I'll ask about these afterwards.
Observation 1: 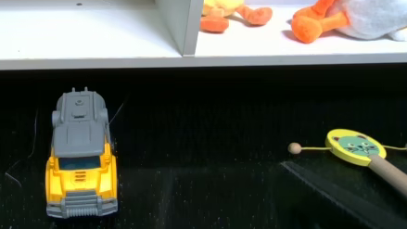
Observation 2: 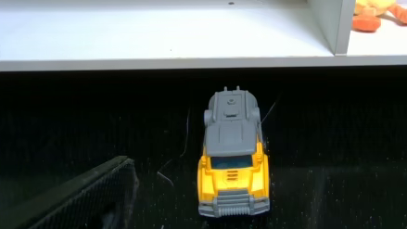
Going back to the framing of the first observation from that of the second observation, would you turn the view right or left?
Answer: Right
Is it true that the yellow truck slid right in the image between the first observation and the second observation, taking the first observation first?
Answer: Yes
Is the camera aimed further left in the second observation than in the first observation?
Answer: Yes
